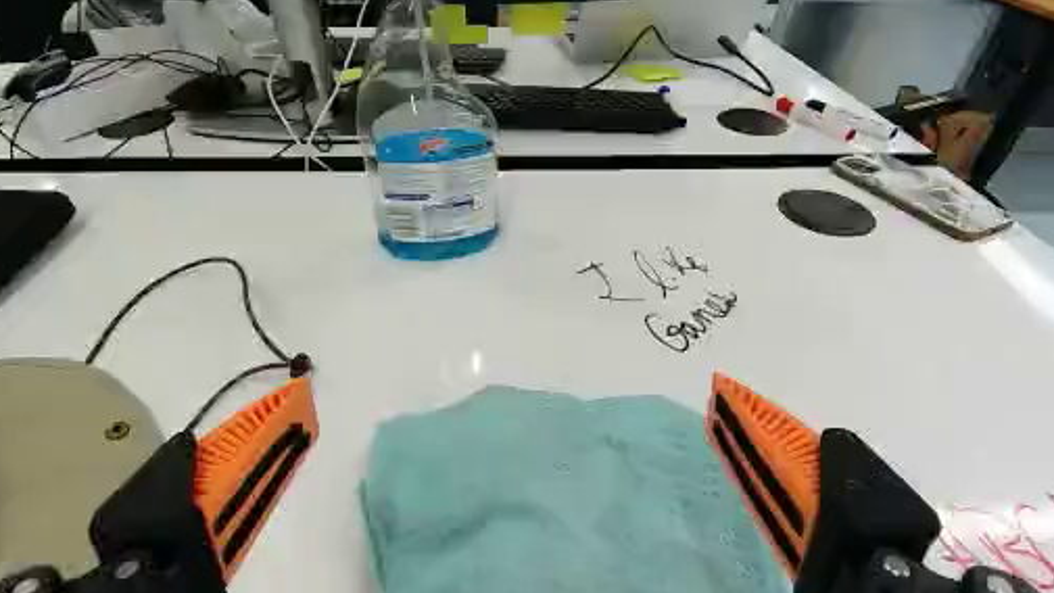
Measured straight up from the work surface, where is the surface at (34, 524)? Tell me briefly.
Its height is 17 mm.
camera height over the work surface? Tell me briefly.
The camera is at 261 mm.
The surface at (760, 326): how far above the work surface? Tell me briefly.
Its height is 0 mm.
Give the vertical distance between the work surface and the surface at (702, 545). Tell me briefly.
It's 20 mm up.
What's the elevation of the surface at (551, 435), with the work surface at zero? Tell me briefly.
Its height is 25 mm.
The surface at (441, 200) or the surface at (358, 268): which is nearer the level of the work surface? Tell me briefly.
It's the surface at (358, 268).
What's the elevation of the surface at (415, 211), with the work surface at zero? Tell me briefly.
It's 41 mm up.
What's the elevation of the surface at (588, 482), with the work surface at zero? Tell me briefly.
It's 27 mm up.
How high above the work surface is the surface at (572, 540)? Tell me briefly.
Its height is 30 mm.
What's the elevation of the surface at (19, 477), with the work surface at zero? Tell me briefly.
Its height is 16 mm.
